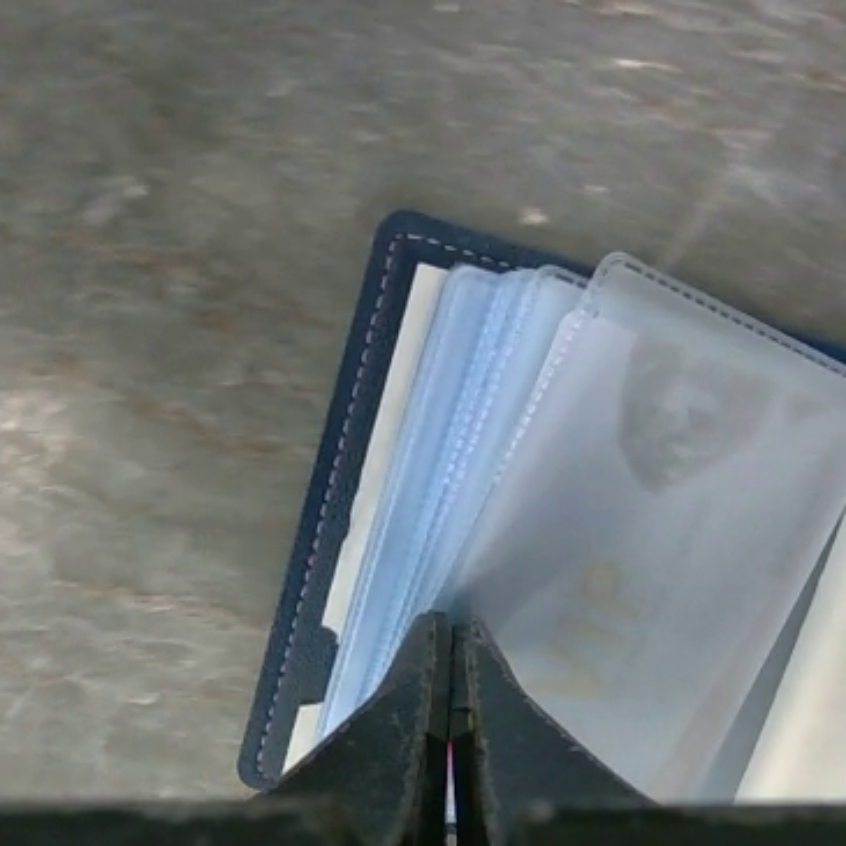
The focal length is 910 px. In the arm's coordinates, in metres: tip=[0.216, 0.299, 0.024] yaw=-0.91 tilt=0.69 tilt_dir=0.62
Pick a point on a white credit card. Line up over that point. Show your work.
White credit card: pixel (427, 283)
Going straight down, the gripper lands at: (446, 616)
Gap right in the image ≈ -0.003 m
Gap up in the image ≈ 0.057 m
Image right, in the arm's axes = (cos(yaw), sin(yaw)) = (cos(-0.91), sin(-0.91)) = (0.614, -0.790)
Image up, in the arm's axes = (-sin(yaw), cos(yaw)) = (0.790, 0.614)
Move = gap right × image right + gap up × image up = -0.003 × (0.614, -0.790) + 0.057 × (0.790, 0.614) = (0.043, 0.037) m
New position = tip + move = (0.216, 0.299) + (0.043, 0.037) = (0.259, 0.336) m
Length of the move = √(0.043² + 0.037²) = 0.057 m
Lined up before the move (within 0.02 m)? 0.057 ≥ 0.02, so no
